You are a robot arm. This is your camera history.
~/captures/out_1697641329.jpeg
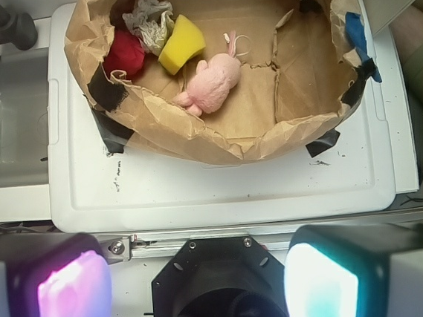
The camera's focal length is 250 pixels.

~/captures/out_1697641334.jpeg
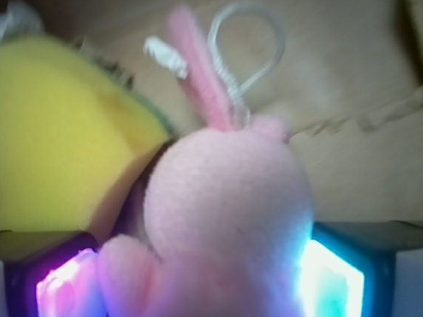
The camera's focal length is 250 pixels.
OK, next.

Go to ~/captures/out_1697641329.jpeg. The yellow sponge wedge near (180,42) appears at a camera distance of 249mm.
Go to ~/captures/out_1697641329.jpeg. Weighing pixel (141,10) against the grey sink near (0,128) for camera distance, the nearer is pixel (141,10).
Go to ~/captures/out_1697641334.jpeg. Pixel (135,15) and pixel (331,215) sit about 102mm from each other.
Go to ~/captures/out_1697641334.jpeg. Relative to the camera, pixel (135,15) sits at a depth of 93mm.
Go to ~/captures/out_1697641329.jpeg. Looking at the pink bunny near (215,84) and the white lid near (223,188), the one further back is the white lid.
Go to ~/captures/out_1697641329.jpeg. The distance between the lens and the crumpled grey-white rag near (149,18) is 251mm.
